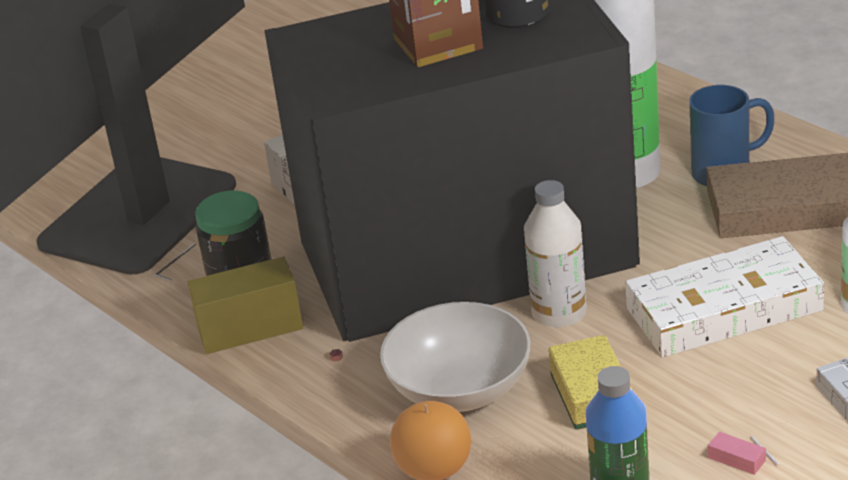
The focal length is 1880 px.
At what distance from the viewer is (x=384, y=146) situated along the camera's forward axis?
6.362 ft

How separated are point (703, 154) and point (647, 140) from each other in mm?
68

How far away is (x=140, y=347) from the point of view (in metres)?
3.393

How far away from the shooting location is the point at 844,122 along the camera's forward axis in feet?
12.322

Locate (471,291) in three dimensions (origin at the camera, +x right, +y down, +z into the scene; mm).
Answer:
(52, 57, 2072)

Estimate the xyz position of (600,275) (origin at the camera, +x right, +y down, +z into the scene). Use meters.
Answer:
(0.198, 0.040, 2.111)

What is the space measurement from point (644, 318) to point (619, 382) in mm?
278

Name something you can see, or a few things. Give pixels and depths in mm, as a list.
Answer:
- bowl (456, 354): 2013 mm
- jar (231, 232): 2102 mm

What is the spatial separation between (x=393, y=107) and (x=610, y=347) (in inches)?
13.17

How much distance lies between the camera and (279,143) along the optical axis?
2.299 meters

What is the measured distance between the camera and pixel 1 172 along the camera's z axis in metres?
2.068

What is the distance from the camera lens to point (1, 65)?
79.98 inches

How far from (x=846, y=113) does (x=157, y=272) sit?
1.980 metres

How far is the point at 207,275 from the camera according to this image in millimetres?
2155

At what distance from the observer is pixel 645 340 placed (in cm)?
201.0

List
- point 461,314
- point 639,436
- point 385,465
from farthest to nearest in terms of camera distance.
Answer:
point 461,314, point 385,465, point 639,436

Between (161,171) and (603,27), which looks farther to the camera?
(161,171)

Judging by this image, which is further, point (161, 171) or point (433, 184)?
point (161, 171)
